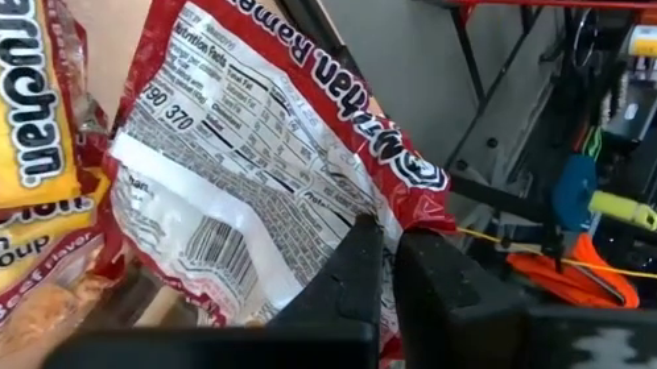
Query: Depth-wise, how much farther is the spot at pixel (511,123) than the spot at pixel (341,199)? Use m. Number only.
Result: 2.7
Query: i need the depth for the spot at pixel (628,260)
Use m. Number only.
Result: 2.3
Query: Checking: how far is the spot at pixel (319,186) from the spot at pixel (631,281)? Use m. Number only.
Result: 2.7
Query: How far does the camera sit from the spot at pixel (432,107)? Use m. Number only.
Result: 2.1
